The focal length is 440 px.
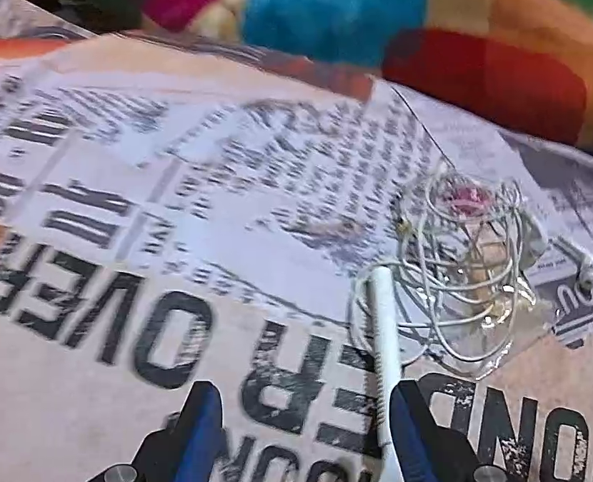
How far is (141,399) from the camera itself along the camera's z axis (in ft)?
0.494

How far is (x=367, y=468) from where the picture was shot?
143 mm

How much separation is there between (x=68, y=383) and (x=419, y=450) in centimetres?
13.6

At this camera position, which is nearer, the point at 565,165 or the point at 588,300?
the point at 588,300

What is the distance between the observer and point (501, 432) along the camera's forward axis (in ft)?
0.502

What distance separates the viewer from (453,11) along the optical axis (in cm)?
30.8

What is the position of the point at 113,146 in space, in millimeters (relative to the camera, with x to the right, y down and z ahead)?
(-103, -55, 229)

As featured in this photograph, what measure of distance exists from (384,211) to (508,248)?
67 mm

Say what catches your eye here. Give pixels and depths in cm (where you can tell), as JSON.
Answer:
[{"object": "pink scrap", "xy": [470, 194], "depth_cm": 22.5}, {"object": "newspaper-print bedsheet", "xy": [56, 337], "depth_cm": 16.1}, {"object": "white disposable razor", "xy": [386, 393]}, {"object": "clear plastic wrapper", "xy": [491, 337]}]

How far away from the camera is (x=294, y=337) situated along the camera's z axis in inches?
6.72

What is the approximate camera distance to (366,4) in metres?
0.328

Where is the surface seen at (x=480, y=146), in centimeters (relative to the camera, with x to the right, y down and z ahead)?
(11.3, -6.1, 25.2)

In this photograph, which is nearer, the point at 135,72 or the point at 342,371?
the point at 342,371

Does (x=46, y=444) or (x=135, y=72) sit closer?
(x=46, y=444)

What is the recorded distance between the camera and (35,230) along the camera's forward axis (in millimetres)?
192

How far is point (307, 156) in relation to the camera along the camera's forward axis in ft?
0.754

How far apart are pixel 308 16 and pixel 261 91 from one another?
0.142m

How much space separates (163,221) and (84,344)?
6.8cm
